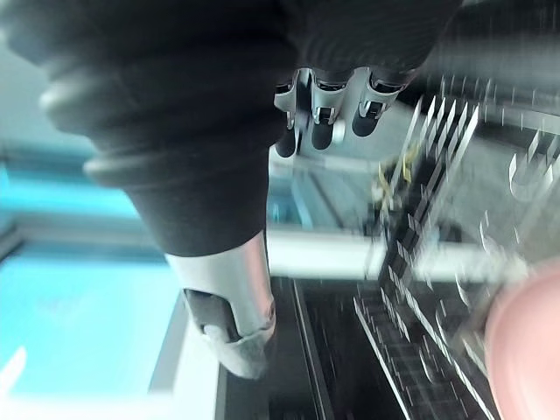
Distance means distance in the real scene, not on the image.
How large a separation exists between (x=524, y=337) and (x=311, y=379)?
0.243 metres

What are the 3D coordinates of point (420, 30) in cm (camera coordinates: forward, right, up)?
(6.8, 3.8, 5.0)

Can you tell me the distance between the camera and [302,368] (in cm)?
36.8

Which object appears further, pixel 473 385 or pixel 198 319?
pixel 473 385

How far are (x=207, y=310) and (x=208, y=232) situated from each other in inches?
1.11

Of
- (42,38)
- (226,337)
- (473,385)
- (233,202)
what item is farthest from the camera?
(473,385)

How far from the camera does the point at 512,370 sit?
272mm

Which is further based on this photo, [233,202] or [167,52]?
[233,202]

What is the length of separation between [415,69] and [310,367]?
38.3 cm

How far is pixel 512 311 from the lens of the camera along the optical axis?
0.903 feet

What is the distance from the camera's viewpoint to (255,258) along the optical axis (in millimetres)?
78

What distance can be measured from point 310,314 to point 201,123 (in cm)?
46.3

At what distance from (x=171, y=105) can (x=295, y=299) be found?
1.572 ft

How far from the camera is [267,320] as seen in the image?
0.291 ft

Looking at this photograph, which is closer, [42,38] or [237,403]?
[42,38]

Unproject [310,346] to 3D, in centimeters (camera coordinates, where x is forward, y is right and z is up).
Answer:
(40.4, 5.6, -19.2)

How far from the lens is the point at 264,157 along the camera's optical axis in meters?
0.063

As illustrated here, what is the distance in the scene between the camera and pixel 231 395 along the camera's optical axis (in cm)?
29.2

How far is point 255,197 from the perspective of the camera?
6.7cm

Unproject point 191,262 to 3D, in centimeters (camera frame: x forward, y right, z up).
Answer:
(7.0, -2.2, -1.1)

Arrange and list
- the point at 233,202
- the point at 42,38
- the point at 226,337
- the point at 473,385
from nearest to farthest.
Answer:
1. the point at 42,38
2. the point at 233,202
3. the point at 226,337
4. the point at 473,385

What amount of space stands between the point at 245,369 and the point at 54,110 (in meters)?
0.090

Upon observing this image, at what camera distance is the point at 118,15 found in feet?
0.121
